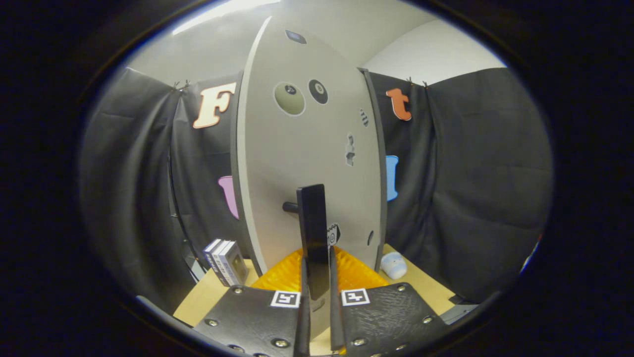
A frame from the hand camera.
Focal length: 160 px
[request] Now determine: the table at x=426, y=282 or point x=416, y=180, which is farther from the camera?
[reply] Point x=416, y=180.
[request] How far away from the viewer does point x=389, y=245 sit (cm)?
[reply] 93.4 centimetres.
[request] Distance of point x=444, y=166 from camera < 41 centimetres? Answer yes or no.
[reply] No.
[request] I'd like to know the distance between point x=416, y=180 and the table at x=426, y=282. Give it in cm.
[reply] 69.9 centimetres.
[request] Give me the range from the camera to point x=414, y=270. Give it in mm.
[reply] 577 millimetres.
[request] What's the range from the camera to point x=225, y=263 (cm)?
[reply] 48.8 centimetres.
